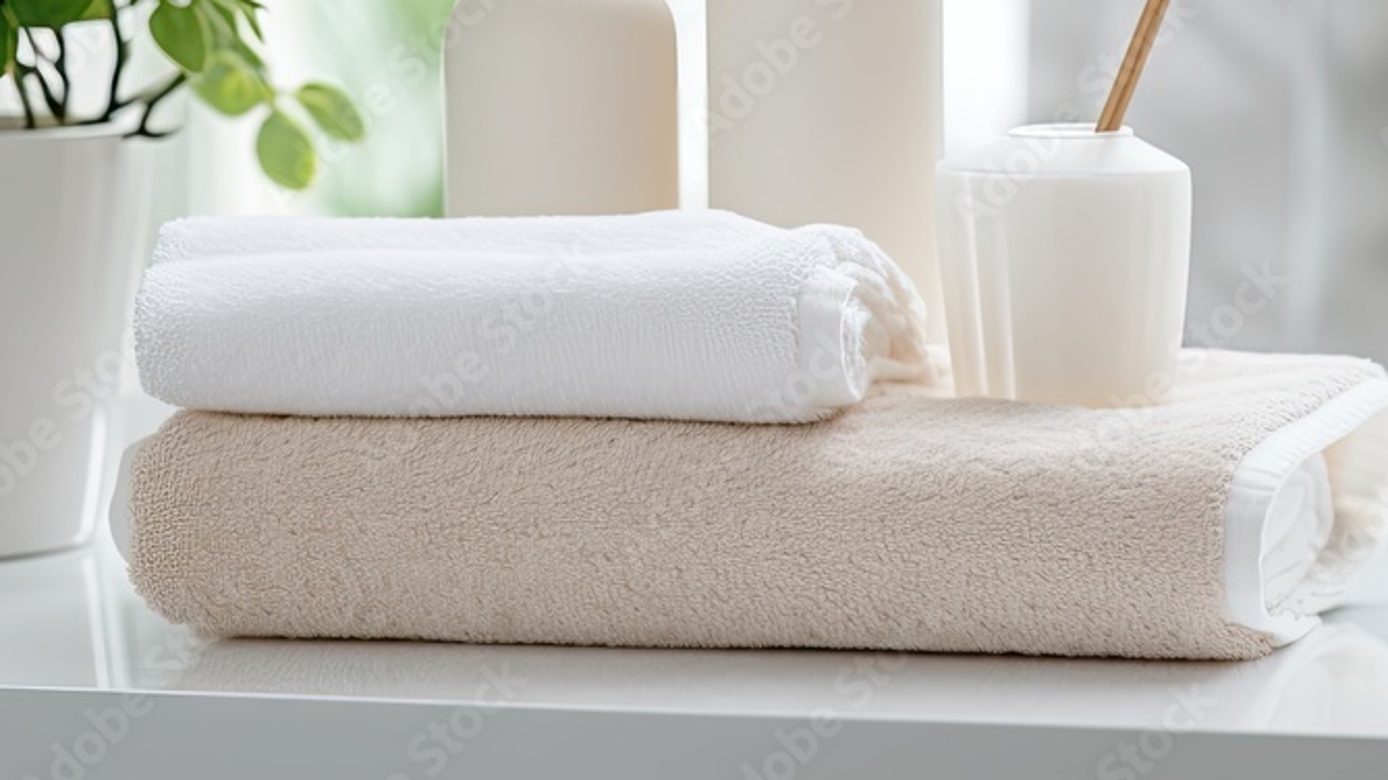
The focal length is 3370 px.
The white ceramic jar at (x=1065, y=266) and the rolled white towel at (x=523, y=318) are 15.6 cm apart.
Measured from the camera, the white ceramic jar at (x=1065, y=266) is 93.2 cm away.
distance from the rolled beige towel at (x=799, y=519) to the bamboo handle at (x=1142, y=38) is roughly 18.1 cm
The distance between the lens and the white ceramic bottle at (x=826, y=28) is 99.2 cm.
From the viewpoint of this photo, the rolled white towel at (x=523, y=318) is 88.9 cm away.
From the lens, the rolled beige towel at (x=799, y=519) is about 86.8 cm away.
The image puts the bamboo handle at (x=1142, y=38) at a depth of 94.9 cm.
